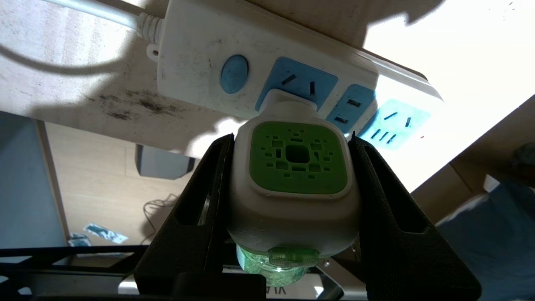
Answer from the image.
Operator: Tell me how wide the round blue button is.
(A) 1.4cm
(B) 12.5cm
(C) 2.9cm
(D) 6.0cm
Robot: A
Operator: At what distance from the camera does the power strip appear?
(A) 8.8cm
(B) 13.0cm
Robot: B
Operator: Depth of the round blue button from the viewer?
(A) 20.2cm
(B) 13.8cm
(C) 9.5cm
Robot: B
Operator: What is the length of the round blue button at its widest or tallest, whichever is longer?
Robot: 2.1cm
